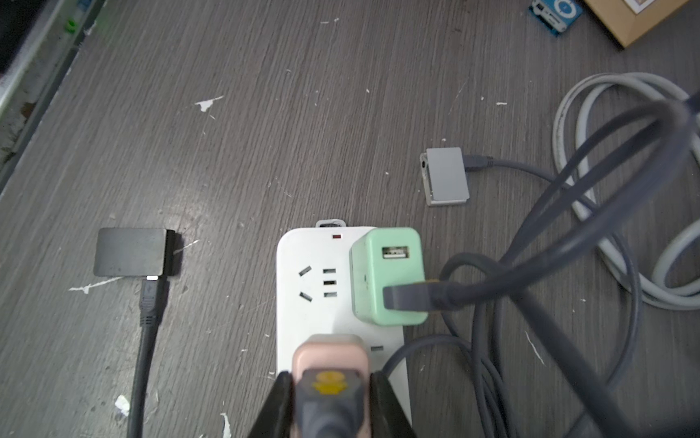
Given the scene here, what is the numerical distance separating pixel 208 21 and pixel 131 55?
63 mm

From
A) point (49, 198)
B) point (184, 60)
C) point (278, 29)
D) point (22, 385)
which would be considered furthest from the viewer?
point (278, 29)

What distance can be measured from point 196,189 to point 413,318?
0.164 metres

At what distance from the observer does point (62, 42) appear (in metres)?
0.195

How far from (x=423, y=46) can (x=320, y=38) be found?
0.298ft

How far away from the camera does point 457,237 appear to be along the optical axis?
21.0cm

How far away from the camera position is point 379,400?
0.077 metres

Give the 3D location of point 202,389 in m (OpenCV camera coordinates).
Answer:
(-0.090, 0.097, 0.157)

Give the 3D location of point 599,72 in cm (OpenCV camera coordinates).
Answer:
(23.3, -12.7, 27.6)

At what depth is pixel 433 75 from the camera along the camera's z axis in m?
0.243

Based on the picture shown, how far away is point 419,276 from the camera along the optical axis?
0.109 meters

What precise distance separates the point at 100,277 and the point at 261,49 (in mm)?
193

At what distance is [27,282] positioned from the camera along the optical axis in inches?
6.06

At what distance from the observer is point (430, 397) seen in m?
0.178

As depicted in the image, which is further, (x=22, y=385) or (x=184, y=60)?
(x=184, y=60)

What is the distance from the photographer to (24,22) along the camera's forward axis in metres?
0.187

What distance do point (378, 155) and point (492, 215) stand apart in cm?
9.9

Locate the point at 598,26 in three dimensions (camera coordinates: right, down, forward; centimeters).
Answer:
(24.3, -17.6, 29.1)

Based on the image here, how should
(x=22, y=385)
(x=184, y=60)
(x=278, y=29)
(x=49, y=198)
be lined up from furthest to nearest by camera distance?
(x=278, y=29), (x=184, y=60), (x=49, y=198), (x=22, y=385)

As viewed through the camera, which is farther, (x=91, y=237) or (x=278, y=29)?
(x=278, y=29)

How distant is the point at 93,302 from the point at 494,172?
0.297 metres

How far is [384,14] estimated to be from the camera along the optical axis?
250 millimetres

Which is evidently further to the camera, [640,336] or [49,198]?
[640,336]
